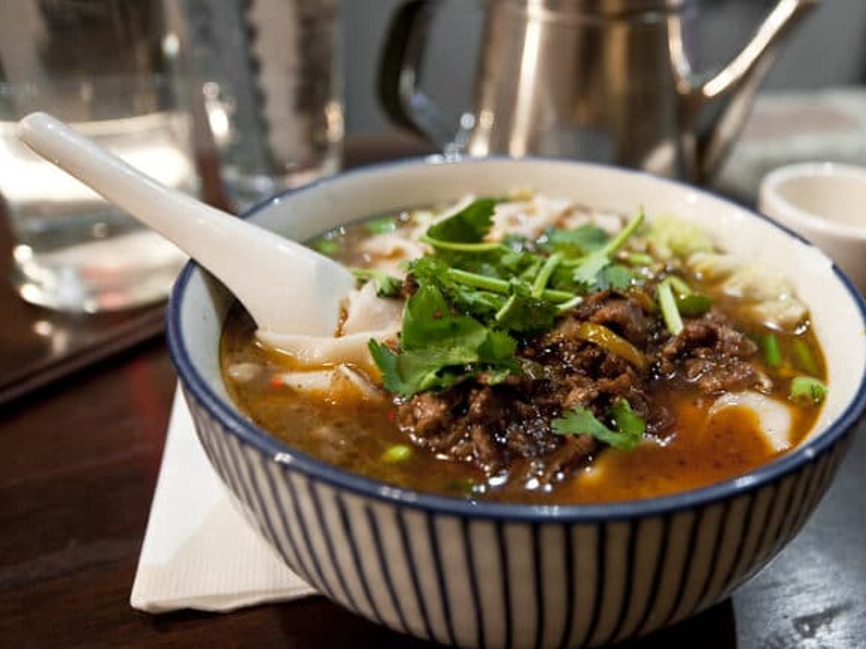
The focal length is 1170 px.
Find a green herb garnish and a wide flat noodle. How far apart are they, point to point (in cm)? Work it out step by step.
Green herb garnish: at (440, 346), depth ≈ 31.2 cm
Wide flat noodle: at (352, 337), depth ≈ 33.3 cm
Offset in the image plane ≈ 2.7 cm
Depth offset = 33.3 - 31.2 = 2.1 cm
Distance = √(offset in the image plane² + depth offset²) = √(2.7² + 2.1²) = 3.4 cm
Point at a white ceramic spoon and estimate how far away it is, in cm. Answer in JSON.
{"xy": [209, 234], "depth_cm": 32.4}
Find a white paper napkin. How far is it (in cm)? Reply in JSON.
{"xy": [203, 539], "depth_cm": 32.4}
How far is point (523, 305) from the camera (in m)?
0.330
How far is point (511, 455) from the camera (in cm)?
29.9
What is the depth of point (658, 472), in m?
0.301
